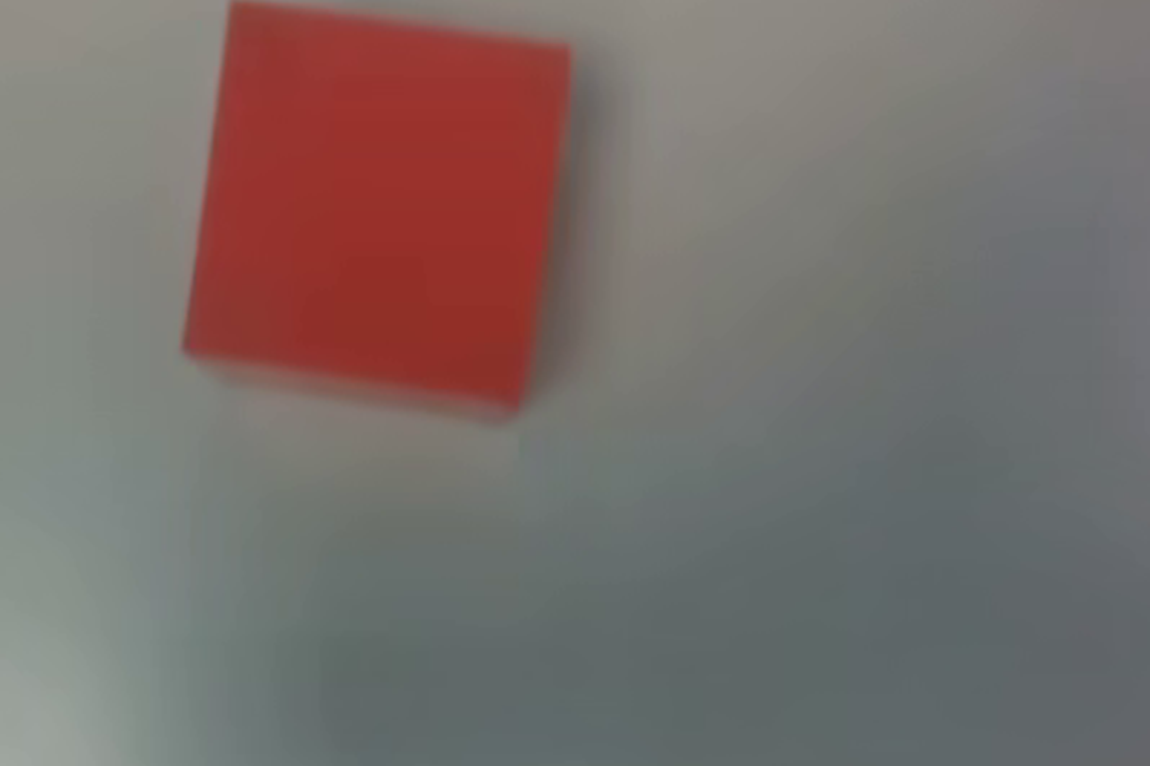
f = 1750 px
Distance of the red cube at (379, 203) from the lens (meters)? 0.19 m
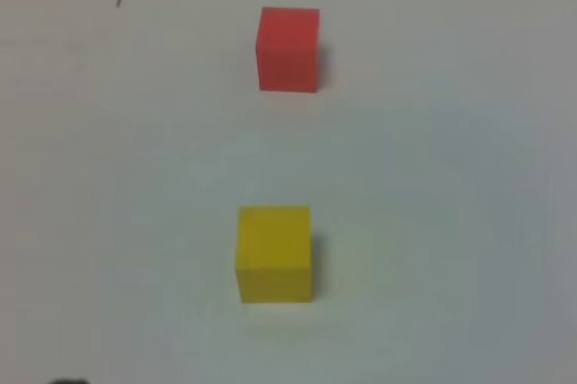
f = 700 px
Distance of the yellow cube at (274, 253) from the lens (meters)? 0.35 m
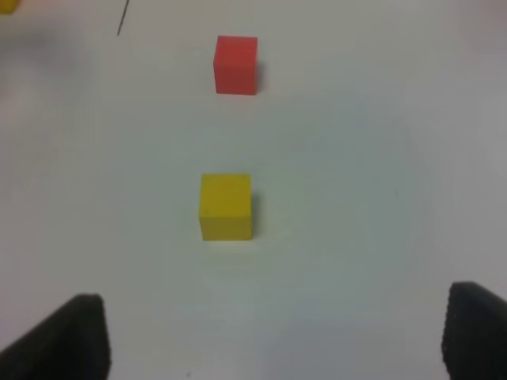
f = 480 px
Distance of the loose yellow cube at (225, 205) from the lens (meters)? 0.35 m
